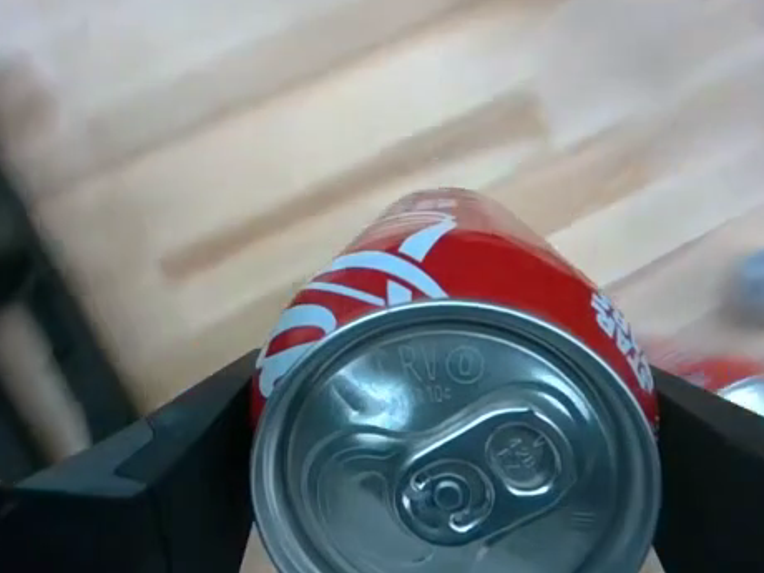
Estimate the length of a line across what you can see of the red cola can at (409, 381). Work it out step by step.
True span ≈ 5.9 cm
Edges: (254, 381), (651, 381)
Apparent span = 651 - 254 = 397 px
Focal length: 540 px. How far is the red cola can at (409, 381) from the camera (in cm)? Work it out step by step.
Distance = focal length * true span / apparent span = 540 * 5.9 / 397 = 8.0 cm
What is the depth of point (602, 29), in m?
0.330
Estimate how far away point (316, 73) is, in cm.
30.5
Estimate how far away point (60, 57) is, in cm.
28.4
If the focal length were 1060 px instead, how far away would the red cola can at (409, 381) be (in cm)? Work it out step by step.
Distance = focal length * true span / apparent span = 1060 * 5.9 / 397 = 15.8 cm
